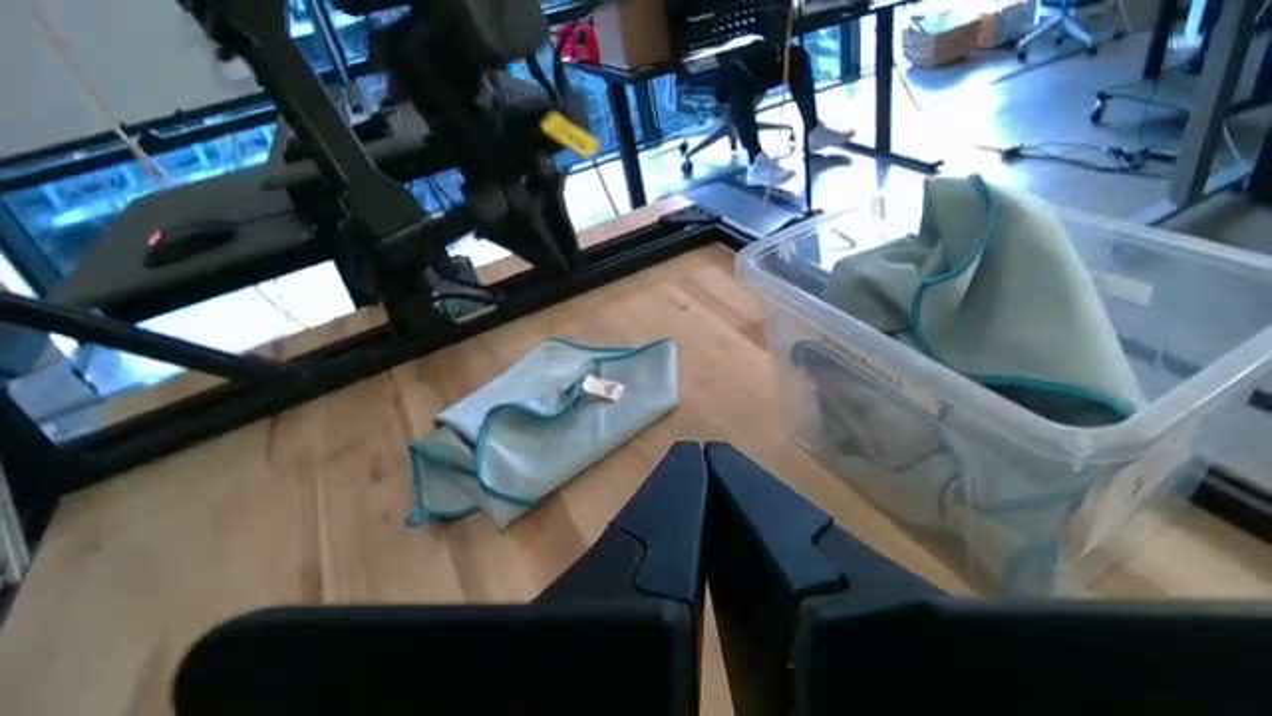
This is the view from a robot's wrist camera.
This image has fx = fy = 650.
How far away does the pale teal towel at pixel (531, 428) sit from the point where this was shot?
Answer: roughly 0.521 m
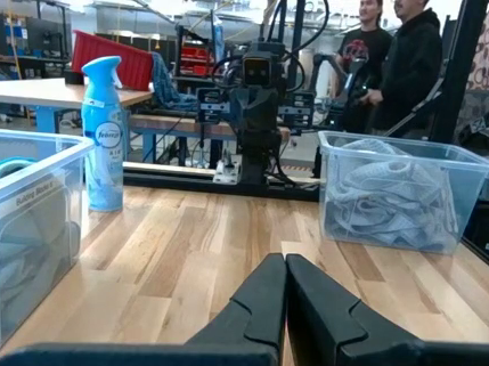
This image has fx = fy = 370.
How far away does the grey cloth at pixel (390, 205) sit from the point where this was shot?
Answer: roughly 0.574 m
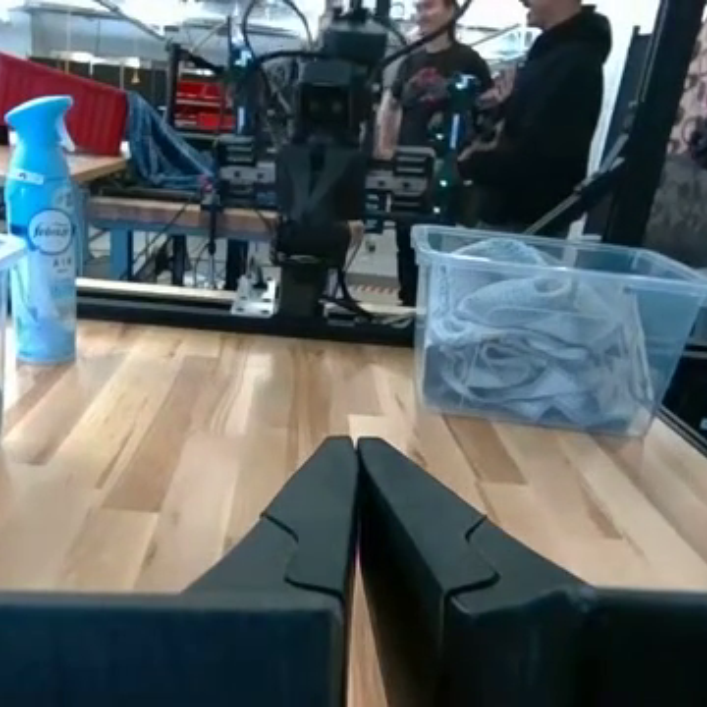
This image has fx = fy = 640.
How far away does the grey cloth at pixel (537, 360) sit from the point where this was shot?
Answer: roughly 0.575 m
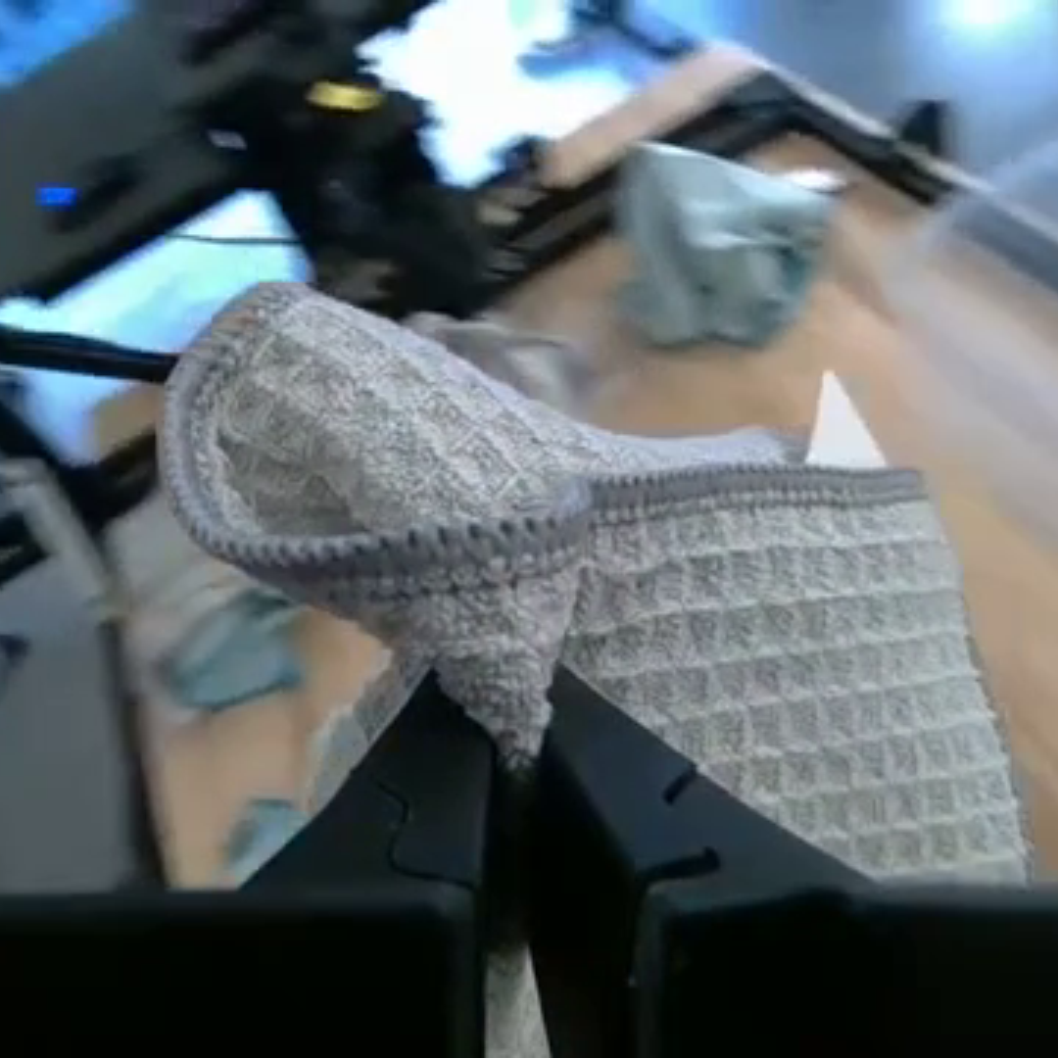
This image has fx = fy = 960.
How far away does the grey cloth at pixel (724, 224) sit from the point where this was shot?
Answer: roughly 0.706 m
